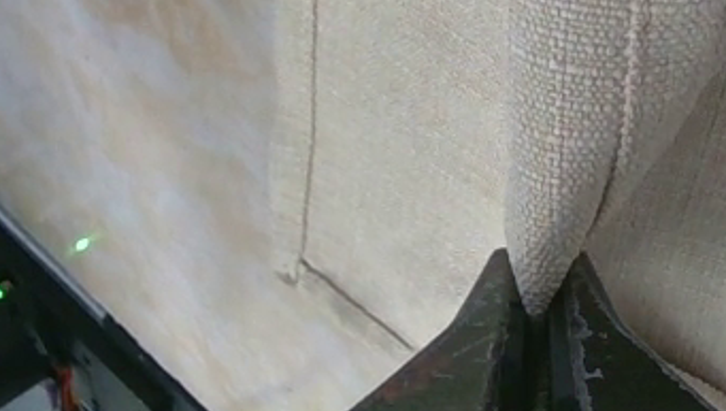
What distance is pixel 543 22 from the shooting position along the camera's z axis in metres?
0.105

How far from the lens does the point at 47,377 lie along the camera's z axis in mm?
488

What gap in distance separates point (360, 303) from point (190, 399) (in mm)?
186

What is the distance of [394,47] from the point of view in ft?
0.628

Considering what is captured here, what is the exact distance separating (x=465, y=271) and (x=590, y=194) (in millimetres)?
105

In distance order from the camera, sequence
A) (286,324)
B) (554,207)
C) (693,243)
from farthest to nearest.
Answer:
(286,324)
(693,243)
(554,207)

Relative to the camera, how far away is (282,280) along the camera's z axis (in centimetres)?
29.3

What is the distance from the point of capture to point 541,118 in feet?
0.363

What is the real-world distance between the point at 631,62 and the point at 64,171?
1.023 ft

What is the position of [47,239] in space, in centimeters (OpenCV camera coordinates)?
(-13.4, 1.4, 44.6)

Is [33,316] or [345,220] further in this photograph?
[33,316]

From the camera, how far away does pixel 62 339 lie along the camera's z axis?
47.3cm

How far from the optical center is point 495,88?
0.574 ft

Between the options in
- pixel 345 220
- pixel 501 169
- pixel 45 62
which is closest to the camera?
pixel 501 169

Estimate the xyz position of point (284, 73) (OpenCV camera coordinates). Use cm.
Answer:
(-1.8, -3.2, 22.8)

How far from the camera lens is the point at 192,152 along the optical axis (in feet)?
0.949

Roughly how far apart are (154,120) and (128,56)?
2.1 centimetres

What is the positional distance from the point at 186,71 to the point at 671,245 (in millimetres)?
151

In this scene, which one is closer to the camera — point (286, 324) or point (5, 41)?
point (286, 324)

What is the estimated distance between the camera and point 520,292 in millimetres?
117

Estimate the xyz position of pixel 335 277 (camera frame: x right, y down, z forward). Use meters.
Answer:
(-0.006, 0.020, 0.266)

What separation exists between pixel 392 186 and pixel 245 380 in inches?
6.58

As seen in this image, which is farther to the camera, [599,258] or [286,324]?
[286,324]
